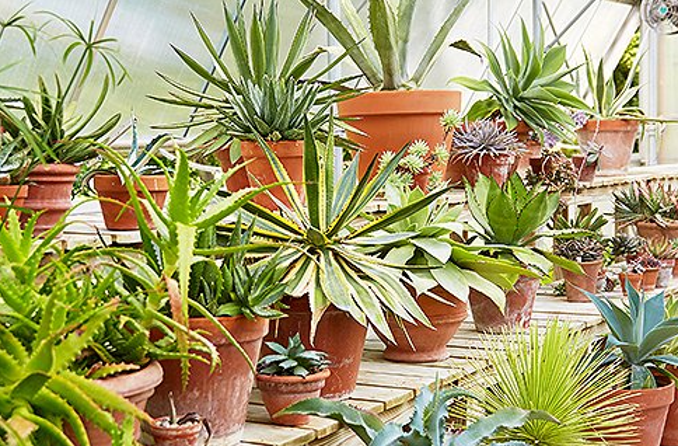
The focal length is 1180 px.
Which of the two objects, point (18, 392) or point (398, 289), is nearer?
point (18, 392)

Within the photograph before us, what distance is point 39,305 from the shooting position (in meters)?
1.77

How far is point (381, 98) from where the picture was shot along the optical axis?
323cm

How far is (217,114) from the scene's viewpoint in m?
2.84

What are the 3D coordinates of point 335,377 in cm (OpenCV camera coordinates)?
(-1, 33, 253)

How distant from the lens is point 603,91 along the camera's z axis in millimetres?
4699

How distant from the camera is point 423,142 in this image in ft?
10.6

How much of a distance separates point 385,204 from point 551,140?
2.52ft

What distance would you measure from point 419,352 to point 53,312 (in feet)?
4.48

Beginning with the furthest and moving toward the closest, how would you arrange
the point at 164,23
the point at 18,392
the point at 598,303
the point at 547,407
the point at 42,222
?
the point at 164,23 → the point at 598,303 → the point at 547,407 → the point at 42,222 → the point at 18,392

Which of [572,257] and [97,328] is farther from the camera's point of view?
[572,257]

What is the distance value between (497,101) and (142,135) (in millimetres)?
3487

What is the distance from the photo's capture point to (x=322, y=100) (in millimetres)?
2805

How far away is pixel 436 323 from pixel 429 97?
67 centimetres

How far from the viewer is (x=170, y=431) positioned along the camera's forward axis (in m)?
1.92

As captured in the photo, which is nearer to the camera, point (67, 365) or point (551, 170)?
point (67, 365)

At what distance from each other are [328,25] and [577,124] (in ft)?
4.43

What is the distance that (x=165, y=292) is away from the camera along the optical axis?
1.98 meters

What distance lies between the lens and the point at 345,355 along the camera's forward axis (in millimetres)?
2529

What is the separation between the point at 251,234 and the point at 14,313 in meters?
0.76

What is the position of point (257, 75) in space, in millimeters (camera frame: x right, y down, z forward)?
(-190, -343, 2766)

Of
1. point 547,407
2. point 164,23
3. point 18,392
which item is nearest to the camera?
point 18,392

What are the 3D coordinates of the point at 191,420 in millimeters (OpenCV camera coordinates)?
(-254, 338, 2036)
